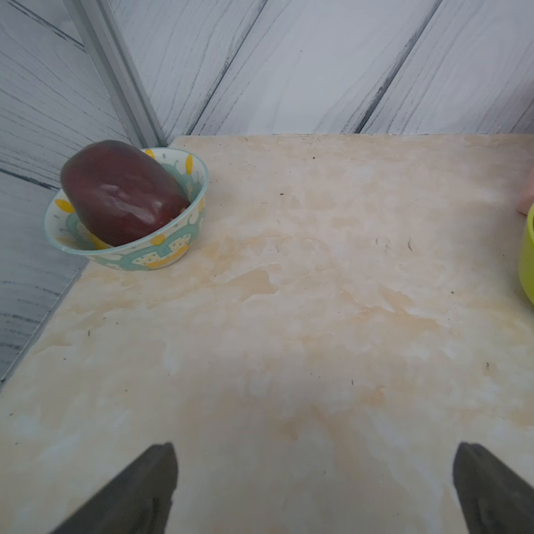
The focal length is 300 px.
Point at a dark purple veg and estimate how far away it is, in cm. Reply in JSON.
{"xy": [124, 195], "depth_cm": 20.4}
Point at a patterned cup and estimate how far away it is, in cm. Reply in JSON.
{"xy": [154, 251], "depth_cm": 21.0}
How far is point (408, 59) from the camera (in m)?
0.327
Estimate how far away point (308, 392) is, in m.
0.182
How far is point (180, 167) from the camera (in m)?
0.257
